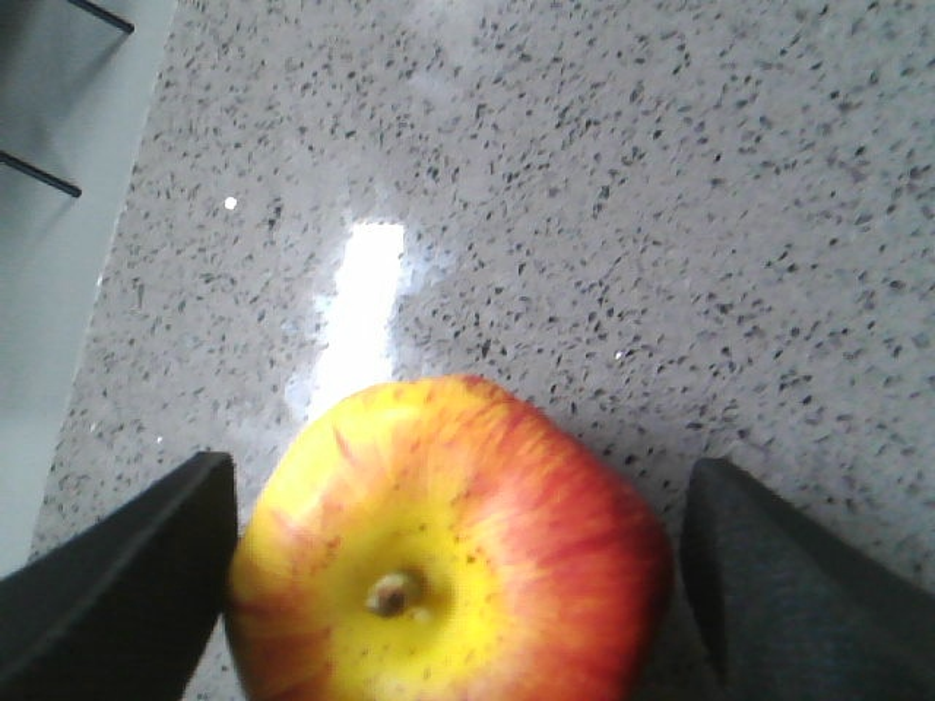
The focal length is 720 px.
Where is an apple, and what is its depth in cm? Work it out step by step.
Position in the image: (440, 548)
Edge pixels: (243, 538), (665, 538)
Size in the image = 665 - 243 = 422 px
True size ~ 6.0 cm
Distance from the camera = focal length * true size / size in the image = 720 * 6.0 / 422 = 10.2 cm
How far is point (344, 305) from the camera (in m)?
0.18
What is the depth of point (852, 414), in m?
0.14
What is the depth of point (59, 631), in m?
0.07
